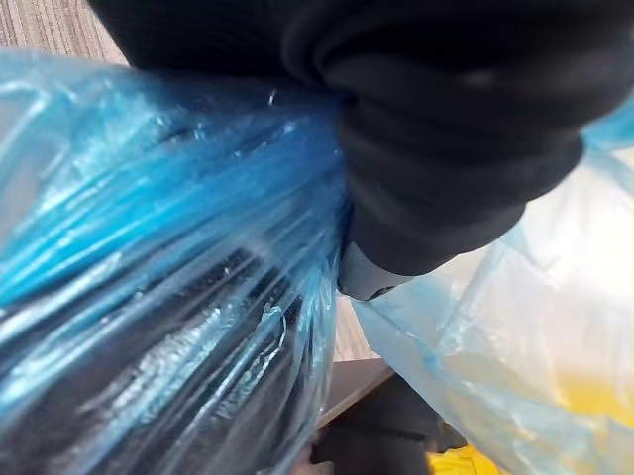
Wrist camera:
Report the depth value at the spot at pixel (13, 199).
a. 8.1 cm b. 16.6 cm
a
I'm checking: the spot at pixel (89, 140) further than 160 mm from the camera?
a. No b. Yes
a
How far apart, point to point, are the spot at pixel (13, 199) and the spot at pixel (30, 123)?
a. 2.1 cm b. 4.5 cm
a
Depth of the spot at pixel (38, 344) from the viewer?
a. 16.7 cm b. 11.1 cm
b
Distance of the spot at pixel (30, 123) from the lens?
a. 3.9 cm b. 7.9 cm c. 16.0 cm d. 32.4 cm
b
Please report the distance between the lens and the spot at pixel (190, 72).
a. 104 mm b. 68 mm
b
